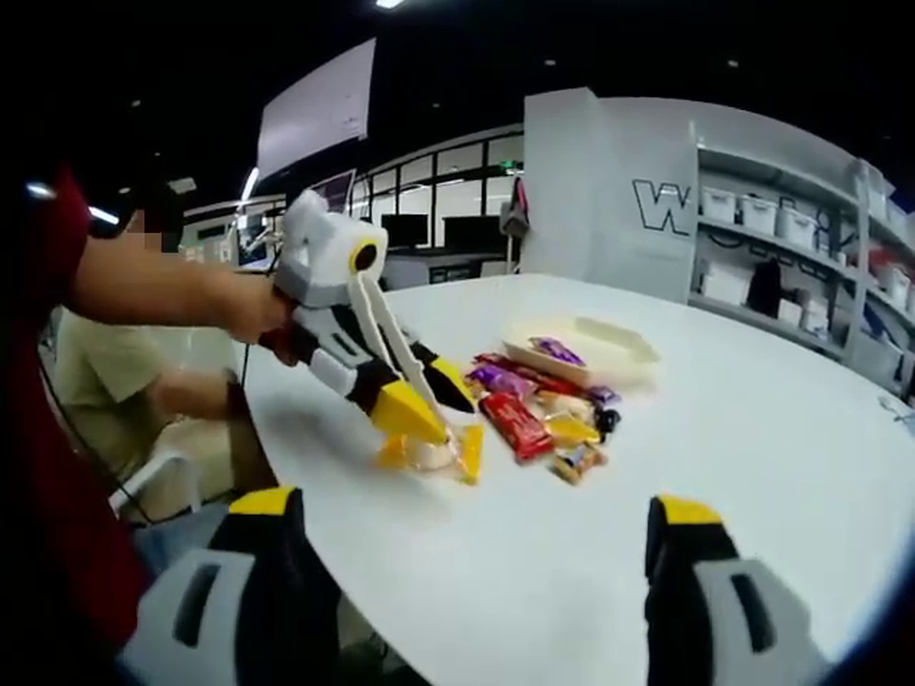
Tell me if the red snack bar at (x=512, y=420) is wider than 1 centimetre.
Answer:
yes
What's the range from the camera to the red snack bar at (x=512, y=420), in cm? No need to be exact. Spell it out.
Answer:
twenty-four centimetres
